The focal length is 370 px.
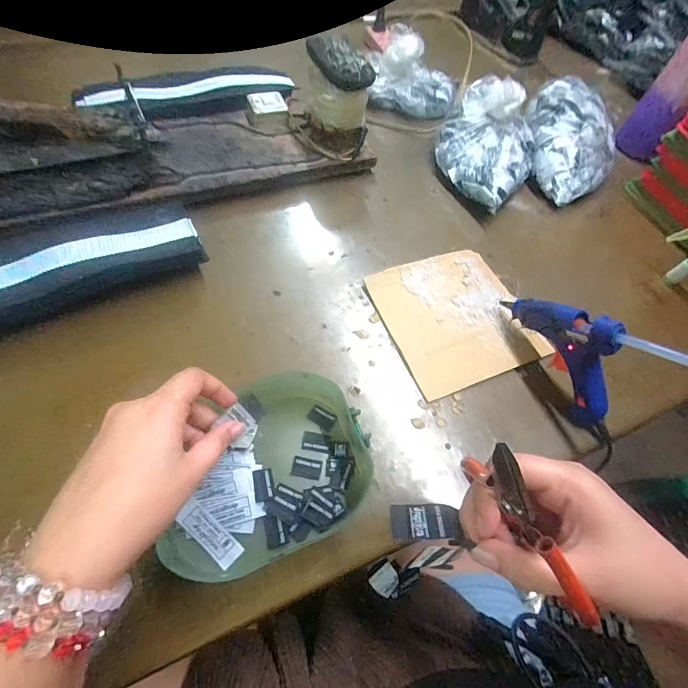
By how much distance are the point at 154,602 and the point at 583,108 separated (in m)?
0.742

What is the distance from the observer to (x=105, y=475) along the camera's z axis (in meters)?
0.185

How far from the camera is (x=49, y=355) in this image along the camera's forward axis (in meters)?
0.357

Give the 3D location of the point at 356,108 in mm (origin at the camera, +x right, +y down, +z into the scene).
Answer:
(16, -292, 460)

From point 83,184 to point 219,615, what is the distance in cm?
45.0

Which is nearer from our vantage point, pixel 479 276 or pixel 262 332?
pixel 262 332

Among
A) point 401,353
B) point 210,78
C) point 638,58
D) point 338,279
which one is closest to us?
point 401,353

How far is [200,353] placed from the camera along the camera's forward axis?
0.369 meters

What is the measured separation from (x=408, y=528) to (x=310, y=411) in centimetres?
14.7

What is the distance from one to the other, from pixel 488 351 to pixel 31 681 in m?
0.390

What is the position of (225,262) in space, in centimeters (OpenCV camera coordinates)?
(-13.5, -9.3, 42.5)

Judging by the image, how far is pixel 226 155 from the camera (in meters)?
0.475

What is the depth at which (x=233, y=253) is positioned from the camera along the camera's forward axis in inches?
17.02

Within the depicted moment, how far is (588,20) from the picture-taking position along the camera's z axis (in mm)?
788

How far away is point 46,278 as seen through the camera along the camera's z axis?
14.13 inches

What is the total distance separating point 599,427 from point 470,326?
152mm

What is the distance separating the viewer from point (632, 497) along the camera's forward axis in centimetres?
66.1

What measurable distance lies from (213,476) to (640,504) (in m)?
0.737

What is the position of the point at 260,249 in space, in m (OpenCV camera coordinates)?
(-0.098, -0.112, 0.436)

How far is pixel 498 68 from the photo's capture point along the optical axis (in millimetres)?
782

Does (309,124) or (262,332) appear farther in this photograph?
(309,124)

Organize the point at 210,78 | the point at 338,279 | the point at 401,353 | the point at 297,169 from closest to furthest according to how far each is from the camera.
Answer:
1. the point at 401,353
2. the point at 338,279
3. the point at 297,169
4. the point at 210,78

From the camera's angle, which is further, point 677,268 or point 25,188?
point 677,268
